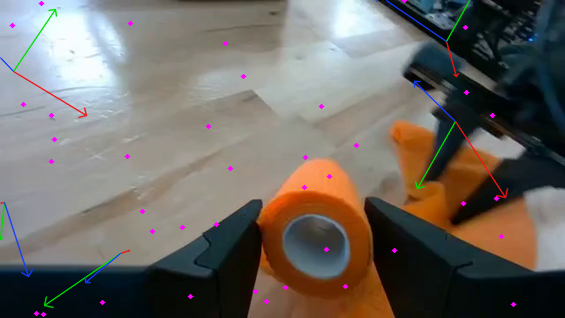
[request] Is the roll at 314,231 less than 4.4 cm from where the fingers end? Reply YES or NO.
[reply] YES.
